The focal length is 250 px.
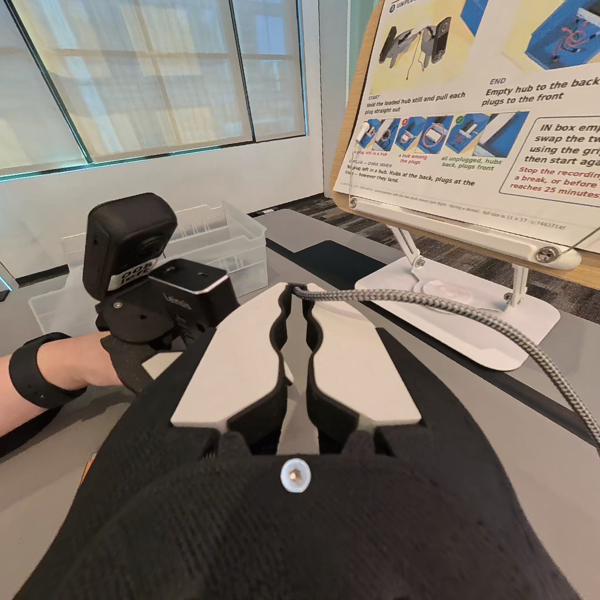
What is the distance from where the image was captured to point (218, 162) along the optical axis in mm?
2609

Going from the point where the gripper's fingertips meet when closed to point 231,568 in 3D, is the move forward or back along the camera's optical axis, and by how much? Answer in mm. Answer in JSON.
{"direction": "back", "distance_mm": 106}

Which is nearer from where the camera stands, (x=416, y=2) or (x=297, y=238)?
(x=416, y=2)

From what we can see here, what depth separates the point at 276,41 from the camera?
8.214 ft

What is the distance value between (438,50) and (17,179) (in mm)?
2813

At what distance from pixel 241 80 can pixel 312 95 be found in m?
0.850

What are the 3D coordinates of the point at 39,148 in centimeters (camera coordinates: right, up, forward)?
(-194.8, 113.1, 188.0)

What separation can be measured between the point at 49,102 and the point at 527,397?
117.74 inches

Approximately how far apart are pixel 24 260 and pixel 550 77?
3.059 m

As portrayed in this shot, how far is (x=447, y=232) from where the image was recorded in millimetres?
223

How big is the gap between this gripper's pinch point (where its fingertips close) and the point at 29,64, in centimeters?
287.8

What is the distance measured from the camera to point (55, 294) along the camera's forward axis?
0.271 m

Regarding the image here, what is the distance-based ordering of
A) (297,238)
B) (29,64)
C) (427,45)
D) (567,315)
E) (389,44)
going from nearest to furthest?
(427,45), (389,44), (567,315), (297,238), (29,64)

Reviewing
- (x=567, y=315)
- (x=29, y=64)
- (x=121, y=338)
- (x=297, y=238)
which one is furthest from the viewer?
(x=29, y=64)

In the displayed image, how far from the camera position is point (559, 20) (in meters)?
0.173

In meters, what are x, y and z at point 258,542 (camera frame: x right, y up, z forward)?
(-0.007, -0.040, 0.042)

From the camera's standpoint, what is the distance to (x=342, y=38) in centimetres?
246.0

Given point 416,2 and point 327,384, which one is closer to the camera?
point 327,384

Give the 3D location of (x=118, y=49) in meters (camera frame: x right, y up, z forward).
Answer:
(-1.375, 1.902, 1.912)

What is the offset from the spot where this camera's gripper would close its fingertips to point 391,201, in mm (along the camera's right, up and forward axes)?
(103, 103, 134)

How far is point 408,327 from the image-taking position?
32.7cm

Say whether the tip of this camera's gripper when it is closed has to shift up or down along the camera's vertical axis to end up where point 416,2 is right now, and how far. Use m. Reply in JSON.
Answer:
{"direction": "up", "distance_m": 0.282}

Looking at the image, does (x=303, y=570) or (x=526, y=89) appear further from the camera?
(x=526, y=89)

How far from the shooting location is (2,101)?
1700mm

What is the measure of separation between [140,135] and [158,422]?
2.917 m

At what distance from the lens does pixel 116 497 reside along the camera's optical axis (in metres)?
0.050

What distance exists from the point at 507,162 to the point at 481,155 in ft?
0.072
